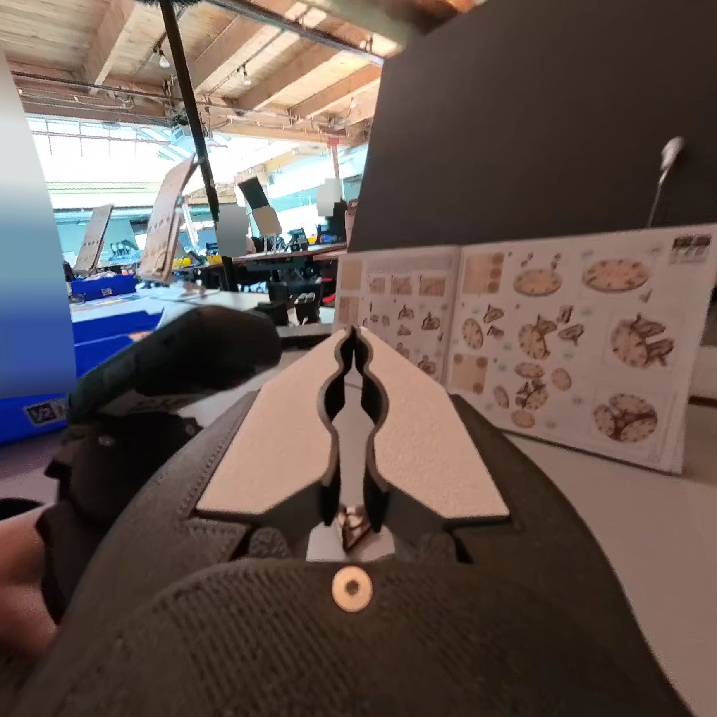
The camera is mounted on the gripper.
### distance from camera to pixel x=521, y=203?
Roughly 0.320 m.

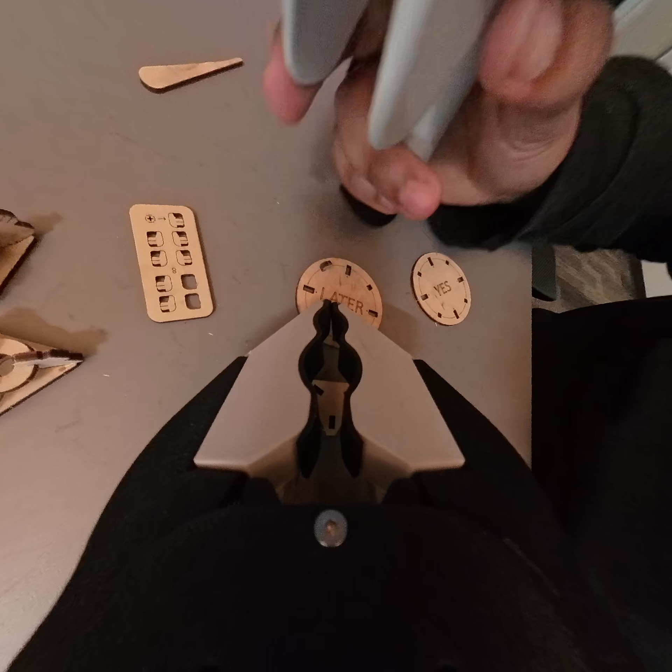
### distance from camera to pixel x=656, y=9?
Roughly 2.079 m.

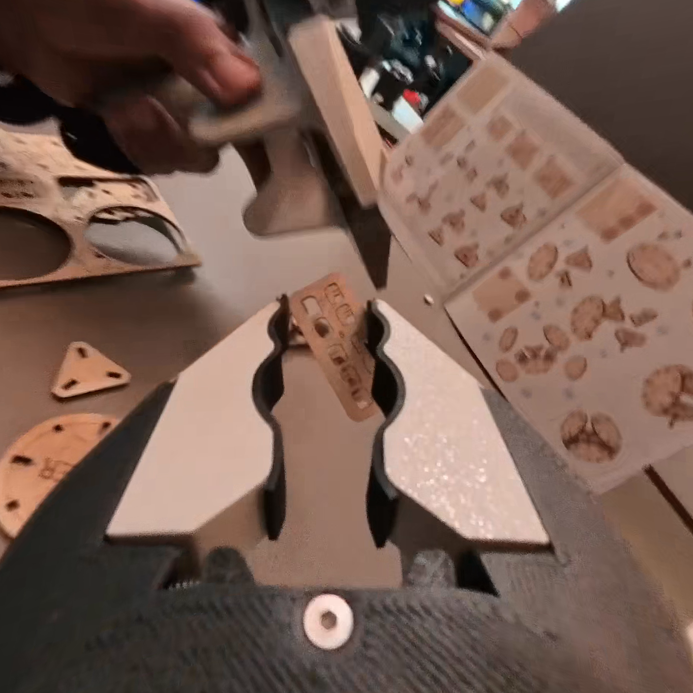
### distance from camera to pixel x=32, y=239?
Roughly 0.202 m.

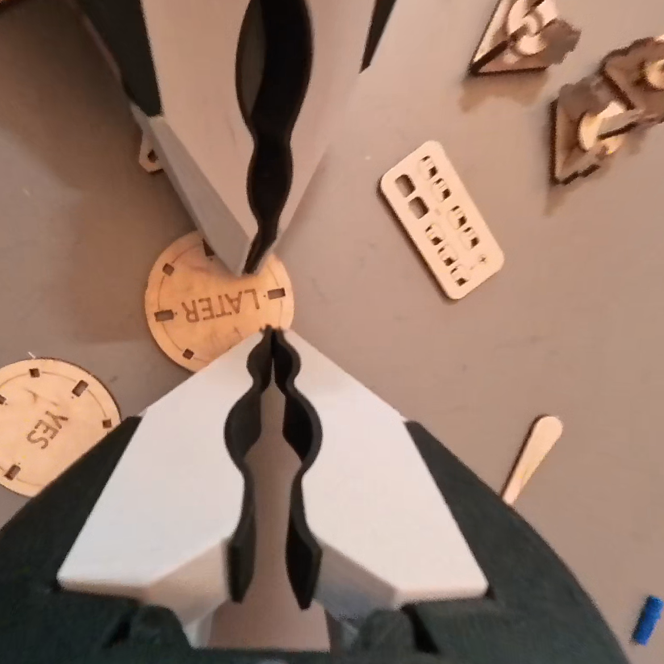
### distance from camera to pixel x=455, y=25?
Roughly 0.174 m.

